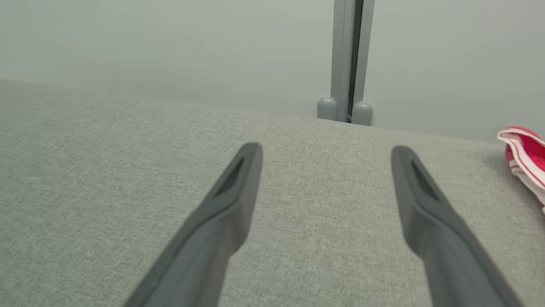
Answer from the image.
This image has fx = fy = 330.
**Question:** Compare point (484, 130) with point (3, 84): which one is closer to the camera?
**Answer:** Point (3, 84) sits closer.

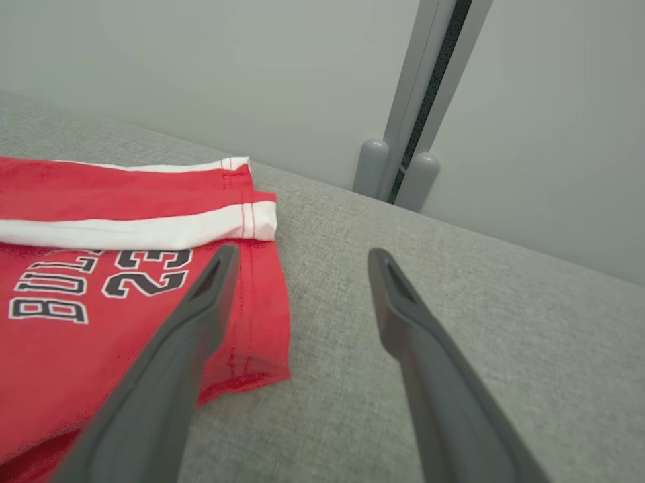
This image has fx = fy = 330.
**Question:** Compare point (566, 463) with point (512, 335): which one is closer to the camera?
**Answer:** Point (566, 463) sits closer.

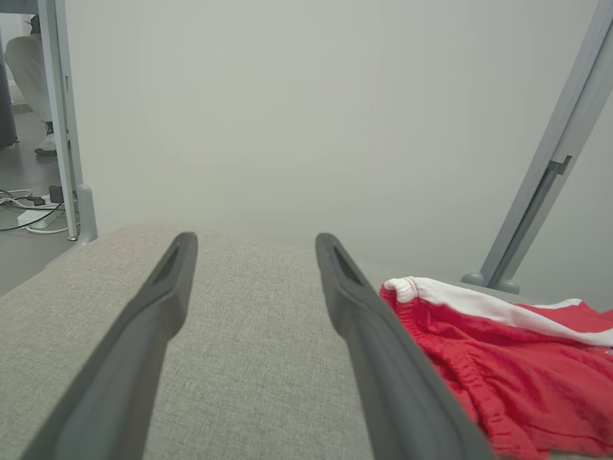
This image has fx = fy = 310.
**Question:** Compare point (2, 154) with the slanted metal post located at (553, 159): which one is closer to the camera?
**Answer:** The slanted metal post located at (553, 159) sits closer.

